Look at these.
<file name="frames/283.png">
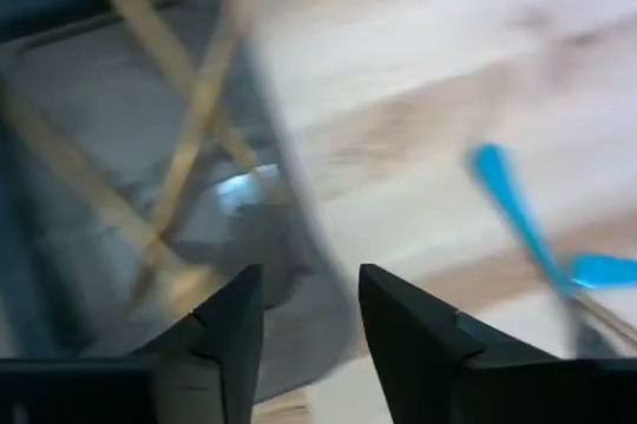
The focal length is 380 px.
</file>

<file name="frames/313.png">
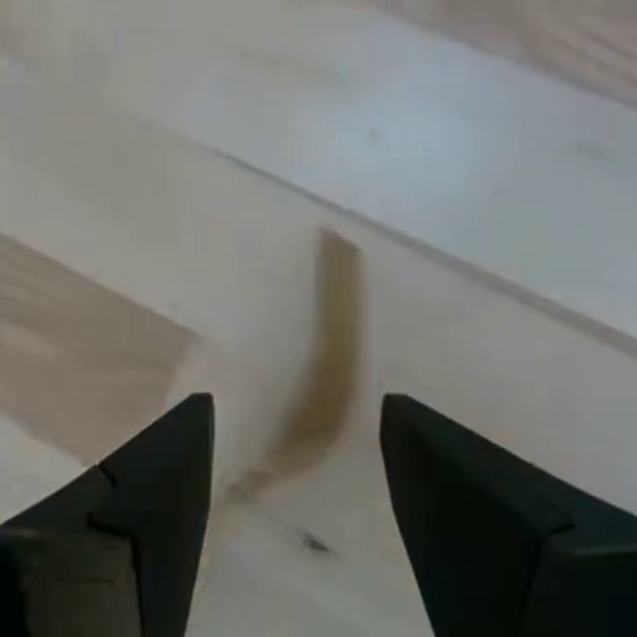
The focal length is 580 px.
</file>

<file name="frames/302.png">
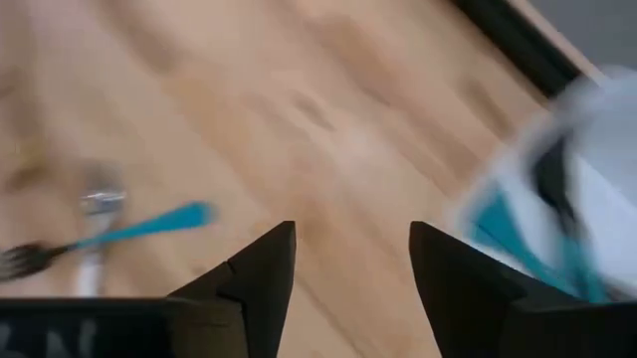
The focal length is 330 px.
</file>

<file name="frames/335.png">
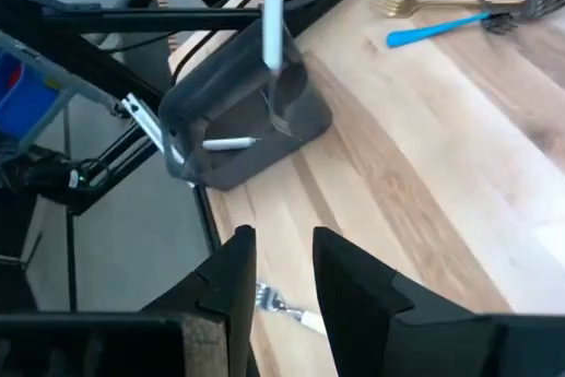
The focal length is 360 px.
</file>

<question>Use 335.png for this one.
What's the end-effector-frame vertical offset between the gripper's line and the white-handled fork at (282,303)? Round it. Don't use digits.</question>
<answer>nineteen centimetres down</answer>
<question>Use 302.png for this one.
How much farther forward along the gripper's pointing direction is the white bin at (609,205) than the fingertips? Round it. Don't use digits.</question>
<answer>twelve centimetres</answer>
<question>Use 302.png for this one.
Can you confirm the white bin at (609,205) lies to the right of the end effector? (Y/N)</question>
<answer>Y</answer>
